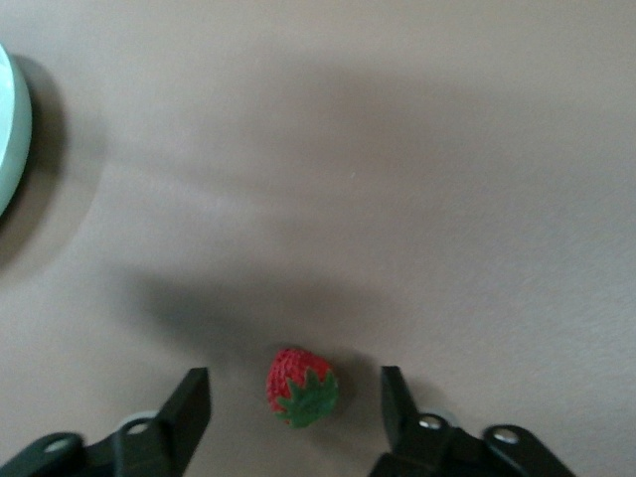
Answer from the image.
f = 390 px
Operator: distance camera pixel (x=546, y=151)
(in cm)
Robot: Around 17.2 cm
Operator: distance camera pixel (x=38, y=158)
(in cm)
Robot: Around 26.9 cm
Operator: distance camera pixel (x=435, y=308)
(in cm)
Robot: Around 17.3 cm
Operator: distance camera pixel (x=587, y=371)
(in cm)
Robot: Around 15.1 cm
